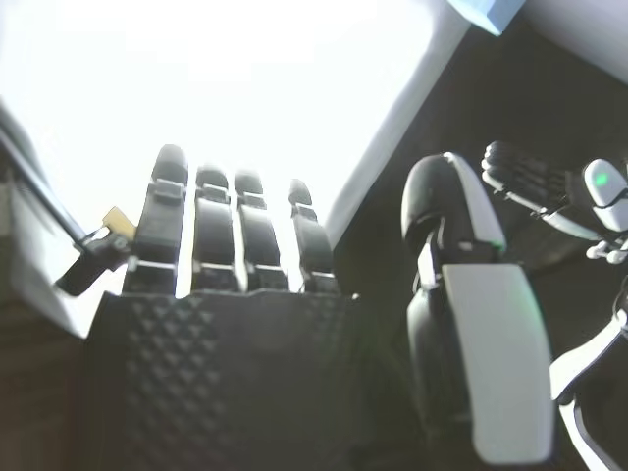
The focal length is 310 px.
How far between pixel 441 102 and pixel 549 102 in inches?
9.46

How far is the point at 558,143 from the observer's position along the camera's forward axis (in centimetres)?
70.7

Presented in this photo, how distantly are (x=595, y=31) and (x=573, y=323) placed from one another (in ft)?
2.328

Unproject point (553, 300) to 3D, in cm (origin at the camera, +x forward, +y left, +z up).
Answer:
(83.4, -65.7, -13.2)

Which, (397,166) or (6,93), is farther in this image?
(397,166)

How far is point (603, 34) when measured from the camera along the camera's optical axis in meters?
0.472

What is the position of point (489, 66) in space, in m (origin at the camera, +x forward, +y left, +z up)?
(0.694, -0.401, 0.431)

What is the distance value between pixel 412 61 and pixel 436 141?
237 millimetres

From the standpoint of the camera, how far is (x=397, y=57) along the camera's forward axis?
1.790ft

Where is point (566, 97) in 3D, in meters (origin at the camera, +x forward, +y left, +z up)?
(0.666, -0.566, 0.350)

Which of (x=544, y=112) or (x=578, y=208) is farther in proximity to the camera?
(x=544, y=112)

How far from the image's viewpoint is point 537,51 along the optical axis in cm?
66.4

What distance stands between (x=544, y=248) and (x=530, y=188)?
1.589 feet

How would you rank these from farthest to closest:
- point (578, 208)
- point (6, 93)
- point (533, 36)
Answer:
point (533, 36) → point (578, 208) → point (6, 93)

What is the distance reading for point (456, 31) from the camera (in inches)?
23.50

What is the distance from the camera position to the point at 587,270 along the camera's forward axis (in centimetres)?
77.8

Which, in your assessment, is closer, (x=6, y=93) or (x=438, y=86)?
(x=6, y=93)

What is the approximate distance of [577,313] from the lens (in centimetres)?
82.0

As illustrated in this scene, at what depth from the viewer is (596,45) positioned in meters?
0.530

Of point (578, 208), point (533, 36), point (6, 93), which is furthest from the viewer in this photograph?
point (533, 36)

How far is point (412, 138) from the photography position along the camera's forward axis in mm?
770

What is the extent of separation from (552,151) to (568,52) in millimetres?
212

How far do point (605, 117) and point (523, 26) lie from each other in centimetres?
27.2
